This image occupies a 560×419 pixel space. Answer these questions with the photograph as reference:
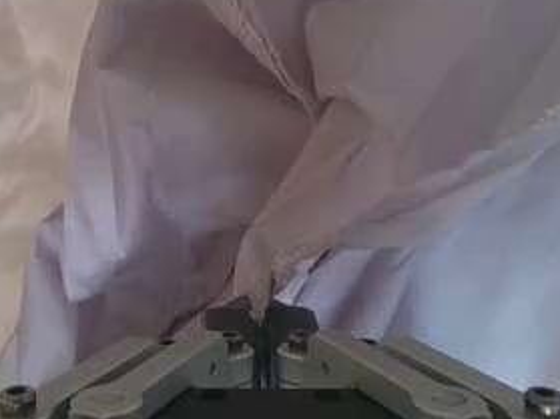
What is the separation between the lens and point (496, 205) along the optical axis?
0.239 metres

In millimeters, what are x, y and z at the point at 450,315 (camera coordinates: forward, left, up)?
(241, -50, -31)

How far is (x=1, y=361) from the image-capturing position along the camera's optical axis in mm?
466

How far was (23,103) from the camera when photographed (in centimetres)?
62.3

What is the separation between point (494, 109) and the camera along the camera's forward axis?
204 millimetres

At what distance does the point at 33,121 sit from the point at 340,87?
16.24 inches

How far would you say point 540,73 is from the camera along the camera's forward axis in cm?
20.0

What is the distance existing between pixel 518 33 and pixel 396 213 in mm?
56

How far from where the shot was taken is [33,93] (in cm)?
60.8

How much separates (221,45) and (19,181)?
0.342 m

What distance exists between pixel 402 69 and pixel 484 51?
0.023 meters

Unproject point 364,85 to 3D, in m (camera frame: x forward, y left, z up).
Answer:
(0.224, -0.024, 0.036)

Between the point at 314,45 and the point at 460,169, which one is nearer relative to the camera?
the point at 460,169

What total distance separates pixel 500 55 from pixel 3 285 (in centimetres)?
39.1

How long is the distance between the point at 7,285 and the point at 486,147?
1.254ft

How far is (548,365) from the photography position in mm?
214

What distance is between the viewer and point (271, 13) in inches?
9.68

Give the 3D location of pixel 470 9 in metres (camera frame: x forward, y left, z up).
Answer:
(0.211, -0.051, 0.054)

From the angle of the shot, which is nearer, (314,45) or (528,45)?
(528,45)

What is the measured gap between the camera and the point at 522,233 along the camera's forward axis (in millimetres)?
230
